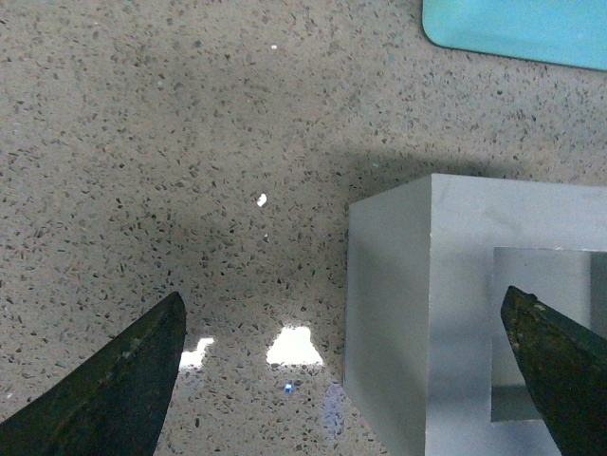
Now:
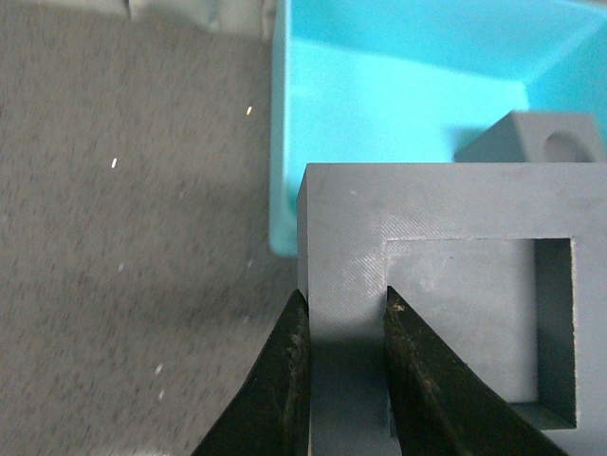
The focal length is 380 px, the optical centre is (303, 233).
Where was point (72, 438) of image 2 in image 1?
[151, 283]
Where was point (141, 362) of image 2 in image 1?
[239, 186]
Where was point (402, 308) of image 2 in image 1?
on the gripper
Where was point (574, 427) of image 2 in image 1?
moved
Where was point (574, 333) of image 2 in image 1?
out of view
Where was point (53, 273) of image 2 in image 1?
[99, 44]
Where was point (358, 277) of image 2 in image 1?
moved
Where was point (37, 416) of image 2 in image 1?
[100, 250]
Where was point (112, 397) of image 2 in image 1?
[200, 232]
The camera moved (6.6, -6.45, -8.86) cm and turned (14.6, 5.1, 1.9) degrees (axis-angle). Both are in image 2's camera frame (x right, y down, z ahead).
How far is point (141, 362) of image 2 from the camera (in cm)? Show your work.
Match in image 1: (239, 186)
Lens distortion: small
Corrected for the turn = (239, 186) rotated by (-14.6, -5.1, -1.9) degrees = (203, 286)
Disparity in y = 286 − 362 = -76 px
Pixels from centre = 286 − 233 = 53 px
Depth = (focal length × move down − pixels from centre × move ahead) ÷ disparity = (380 × (-6.45) − 53 × (-8.86)) ÷ (-76) = (-2451 − (-469.58)) ÷ (-76) = -1981.42 ÷ (-76) = 26.1 cm
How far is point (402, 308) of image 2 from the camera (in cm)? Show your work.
Match in image 1: it moves with the camera, so can't triangulate
Depth ≈ 9.0 cm
